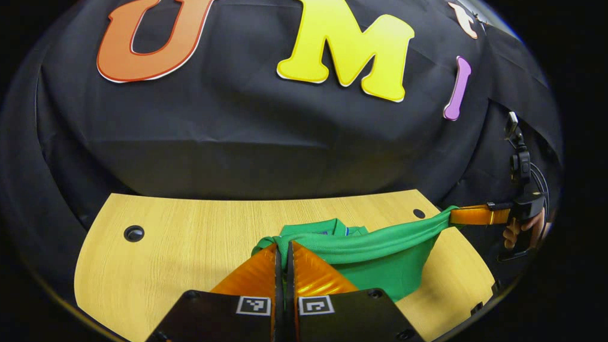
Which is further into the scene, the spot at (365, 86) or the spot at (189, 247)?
The spot at (365, 86)
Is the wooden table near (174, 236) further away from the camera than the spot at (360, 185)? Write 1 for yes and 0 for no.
0
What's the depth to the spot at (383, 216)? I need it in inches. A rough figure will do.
21 in
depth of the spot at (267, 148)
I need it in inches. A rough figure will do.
16 in
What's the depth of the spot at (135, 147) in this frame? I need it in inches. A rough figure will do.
12 in
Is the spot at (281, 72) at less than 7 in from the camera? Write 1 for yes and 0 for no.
0
